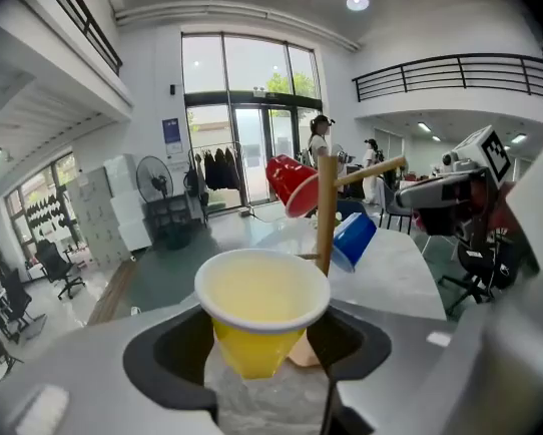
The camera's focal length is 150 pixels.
Estimate the true distance between the spot at (161, 169) and the yellow cup located at (261, 308).
A. 5.00 m B. 3.22 m C. 1.34 m D. 2.08 m
B. 3.22 m
camera to the yellow cup located at (261, 308) longer than camera to the spot at (159, 206)?
A. Yes B. No
B. No
How far off is the spot at (280, 208) from whoever took this picture?
A. 7.64 m B. 5.18 m C. 3.52 m D. 11.26 m
C. 3.52 m
Along the viewing direction, how far away is the spot at (190, 260)?
A. 5.18 m B. 3.65 m C. 2.58 m D. 1.82 m
D. 1.82 m
Q: distance between the spot at (181, 237) and the spot at (167, 131)?
A. 1.32 m B. 1.98 m
B. 1.98 m
What's the range from the camera to the spot at (270, 127)?
A. 6.50 m B. 3.44 m C. 12.29 m D. 23.25 m
B. 3.44 m
What's the camera's distance to the spot at (167, 131)?
A. 2.24 m B. 1.54 m
A. 2.24 m
